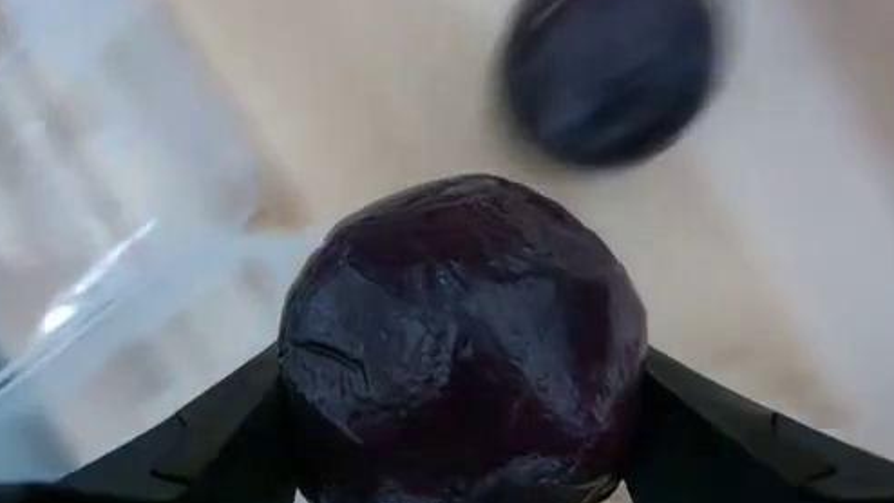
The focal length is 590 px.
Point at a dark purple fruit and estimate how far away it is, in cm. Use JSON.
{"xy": [462, 326], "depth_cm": 7.6}
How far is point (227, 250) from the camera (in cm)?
25.3
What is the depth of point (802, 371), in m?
0.207
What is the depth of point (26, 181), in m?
0.272
